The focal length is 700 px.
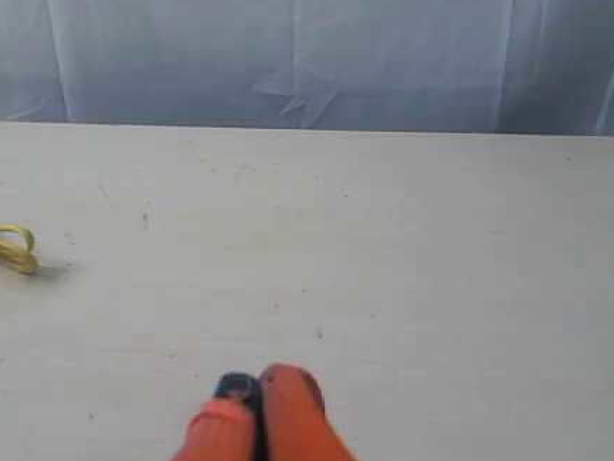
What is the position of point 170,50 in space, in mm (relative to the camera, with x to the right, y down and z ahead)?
(-142, -187, 723)

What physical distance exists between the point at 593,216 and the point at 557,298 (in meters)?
0.130

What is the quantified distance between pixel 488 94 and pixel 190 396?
1.657 ft

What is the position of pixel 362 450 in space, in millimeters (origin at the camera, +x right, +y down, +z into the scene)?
(28, 111, 355)

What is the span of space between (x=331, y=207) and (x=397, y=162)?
0.111 m

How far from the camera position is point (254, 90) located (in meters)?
0.744

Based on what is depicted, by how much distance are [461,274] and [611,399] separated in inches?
5.07

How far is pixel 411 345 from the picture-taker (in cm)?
42.6

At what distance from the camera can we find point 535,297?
478 mm

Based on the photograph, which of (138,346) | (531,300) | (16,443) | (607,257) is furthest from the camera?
(607,257)

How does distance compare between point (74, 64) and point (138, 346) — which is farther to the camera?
point (74, 64)

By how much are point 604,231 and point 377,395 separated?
271 mm

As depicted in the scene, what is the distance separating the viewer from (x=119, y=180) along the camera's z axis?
0.587m

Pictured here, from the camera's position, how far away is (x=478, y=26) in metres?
0.709

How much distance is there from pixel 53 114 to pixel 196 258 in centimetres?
36.7

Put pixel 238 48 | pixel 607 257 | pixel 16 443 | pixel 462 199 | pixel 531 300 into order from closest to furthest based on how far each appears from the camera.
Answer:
pixel 16 443, pixel 531 300, pixel 607 257, pixel 462 199, pixel 238 48

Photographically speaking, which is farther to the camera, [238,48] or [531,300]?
[238,48]

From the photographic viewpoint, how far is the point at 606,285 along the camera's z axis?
49.6 centimetres

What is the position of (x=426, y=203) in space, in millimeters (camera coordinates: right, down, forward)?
(97, -22, 581)

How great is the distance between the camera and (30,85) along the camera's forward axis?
744mm

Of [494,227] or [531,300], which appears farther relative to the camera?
[494,227]

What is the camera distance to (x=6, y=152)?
62.1 cm

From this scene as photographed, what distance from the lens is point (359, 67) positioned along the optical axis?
2.397 feet
